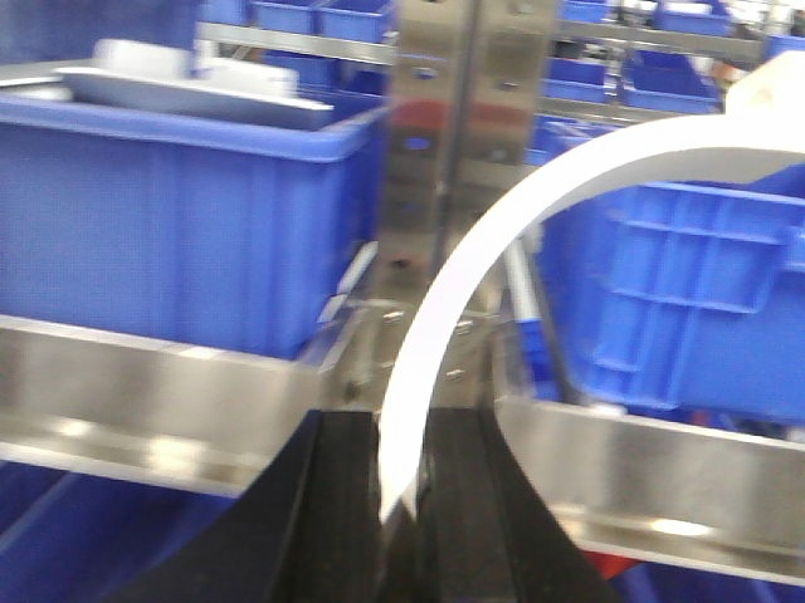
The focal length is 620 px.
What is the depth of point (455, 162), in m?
0.47
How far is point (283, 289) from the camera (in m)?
0.43
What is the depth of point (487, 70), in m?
0.44
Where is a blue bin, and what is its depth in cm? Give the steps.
Location: (214, 233)
Opposite edges: (191, 118), (191, 343)
Span in pixels = 343 − 118 = 225 px
Real span ≈ 15.6 cm
Distance = focal length × real span / span in pixels = 620 × 15.6 / 225 = 43.0 cm
